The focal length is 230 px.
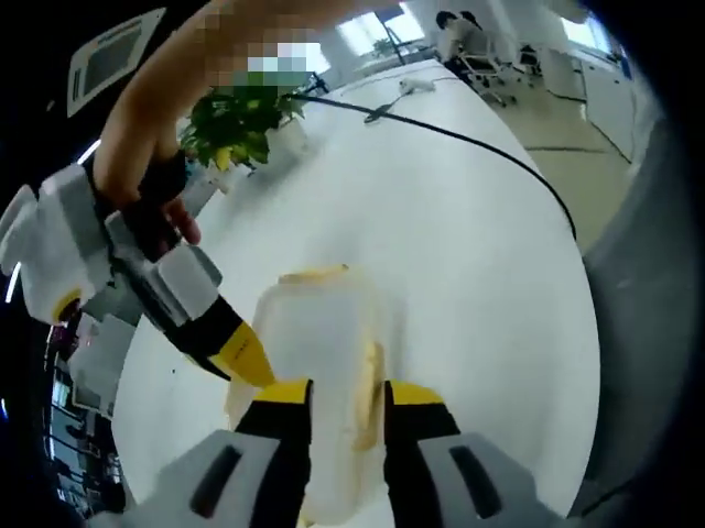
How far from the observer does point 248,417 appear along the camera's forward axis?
0.067m

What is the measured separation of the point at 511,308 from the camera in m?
0.156

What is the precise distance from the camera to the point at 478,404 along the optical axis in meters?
0.131

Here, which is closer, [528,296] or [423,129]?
[528,296]

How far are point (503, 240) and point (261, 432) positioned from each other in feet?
0.787

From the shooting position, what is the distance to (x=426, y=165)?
0.313m

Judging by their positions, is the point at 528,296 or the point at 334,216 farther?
the point at 334,216

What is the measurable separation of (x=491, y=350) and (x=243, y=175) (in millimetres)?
937

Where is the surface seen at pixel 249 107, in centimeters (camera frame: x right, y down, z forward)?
(-23.4, -38.9, 40.4)

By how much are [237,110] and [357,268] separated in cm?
47.8

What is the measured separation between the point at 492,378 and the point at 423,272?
0.393 ft

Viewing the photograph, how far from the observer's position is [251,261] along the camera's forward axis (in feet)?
1.252

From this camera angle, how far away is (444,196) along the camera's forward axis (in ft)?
0.856

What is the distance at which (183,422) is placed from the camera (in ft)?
0.796

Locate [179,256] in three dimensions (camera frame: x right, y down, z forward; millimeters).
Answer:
(-69, -7, 75)

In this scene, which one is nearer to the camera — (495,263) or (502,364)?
(502,364)

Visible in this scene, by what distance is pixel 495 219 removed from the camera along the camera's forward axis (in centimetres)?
20.8

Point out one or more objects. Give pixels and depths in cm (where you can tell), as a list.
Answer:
- white table [463, 253]: 20.7 cm
- black cable [473, 141]
- potted green plant [237, 121]: 41.0 cm
- clear plastic container [325, 330]
- yellow latch [313, 273]
